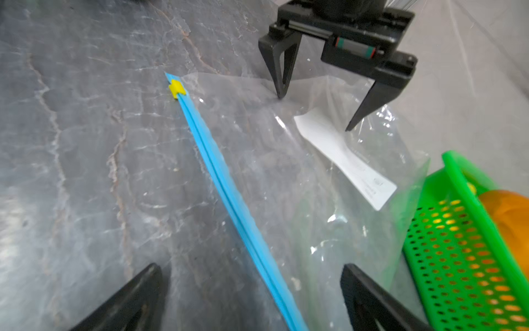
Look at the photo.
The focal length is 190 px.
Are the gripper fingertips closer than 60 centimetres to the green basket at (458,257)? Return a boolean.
true
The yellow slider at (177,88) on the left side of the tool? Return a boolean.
true
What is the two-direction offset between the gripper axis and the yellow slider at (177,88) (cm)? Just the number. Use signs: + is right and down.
(-7.2, -7.1)
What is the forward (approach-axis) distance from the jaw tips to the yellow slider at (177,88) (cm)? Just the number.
11.5
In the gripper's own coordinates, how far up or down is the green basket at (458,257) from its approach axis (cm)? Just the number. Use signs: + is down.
8.9
